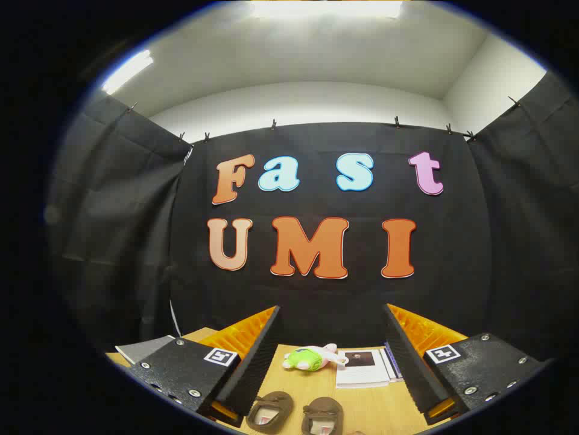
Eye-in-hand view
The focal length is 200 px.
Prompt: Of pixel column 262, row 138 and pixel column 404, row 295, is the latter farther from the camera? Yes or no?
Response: no

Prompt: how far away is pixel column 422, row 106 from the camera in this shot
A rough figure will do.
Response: 202 cm

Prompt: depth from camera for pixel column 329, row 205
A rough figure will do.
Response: 95 cm

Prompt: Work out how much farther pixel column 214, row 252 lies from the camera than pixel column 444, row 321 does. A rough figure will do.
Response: 46 cm

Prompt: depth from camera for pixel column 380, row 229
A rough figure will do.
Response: 84 cm

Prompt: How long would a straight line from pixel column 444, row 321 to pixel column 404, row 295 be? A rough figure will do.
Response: 29 cm

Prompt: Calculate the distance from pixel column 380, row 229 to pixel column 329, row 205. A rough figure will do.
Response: 28 cm

